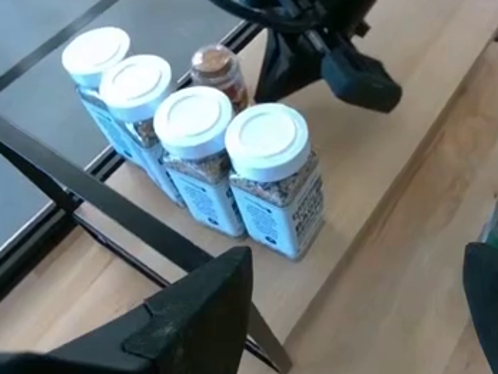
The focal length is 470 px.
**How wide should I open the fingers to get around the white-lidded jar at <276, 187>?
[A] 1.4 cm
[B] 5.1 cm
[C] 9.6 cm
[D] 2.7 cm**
B

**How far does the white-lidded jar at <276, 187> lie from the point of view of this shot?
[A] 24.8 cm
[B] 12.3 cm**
A

